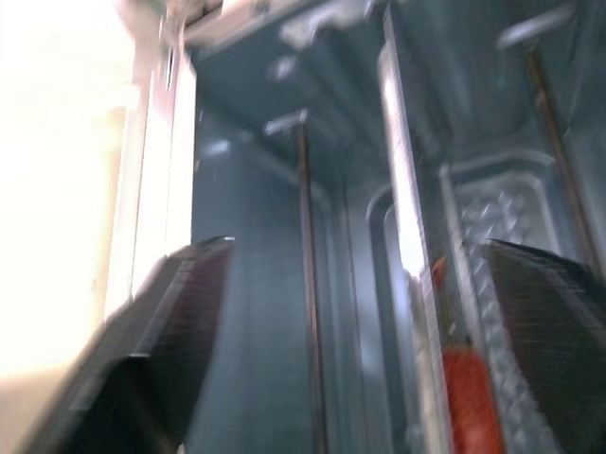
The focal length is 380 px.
the surface at 276,36 depth value (mm): 158
direct distance the sausage tray at pixel 502,284–the surface at 141,313 (mm): 81
camera-to-sausage tray at pixel 502,284 distance (mm): 90
depth reading for the surface at 577,369 (mm): 65
farther one between the surface at 301,108 and the surface at 141,313: surface at 301,108
distance from camera to the surface at 572,323 (mm): 66
distant one of the surface at 576,359, the surface at 337,28: surface at 337,28
measured distance the surface at 276,36 to the surface at 572,323 (mm): 147
